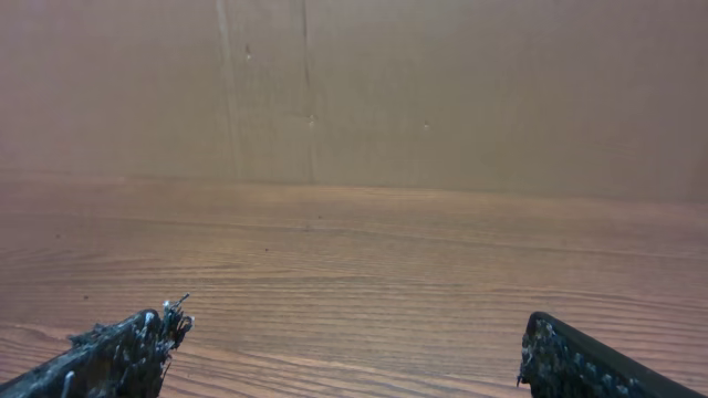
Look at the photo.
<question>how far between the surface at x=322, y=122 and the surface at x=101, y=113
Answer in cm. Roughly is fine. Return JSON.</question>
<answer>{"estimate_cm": 43}</answer>
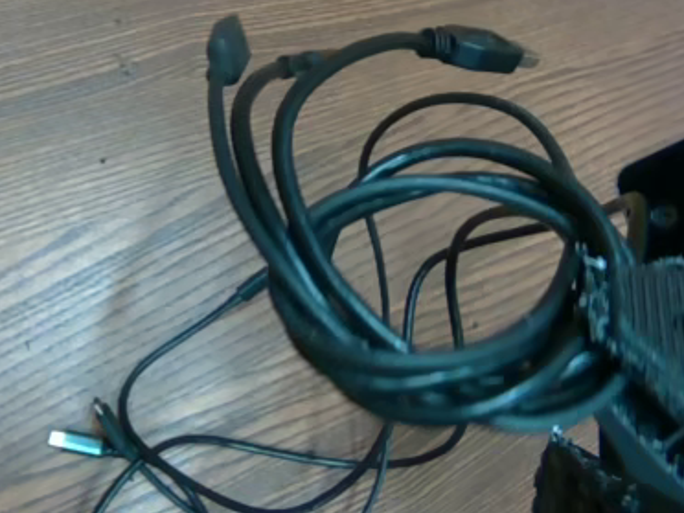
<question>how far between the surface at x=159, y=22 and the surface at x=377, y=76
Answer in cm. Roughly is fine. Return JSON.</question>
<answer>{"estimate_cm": 17}</answer>
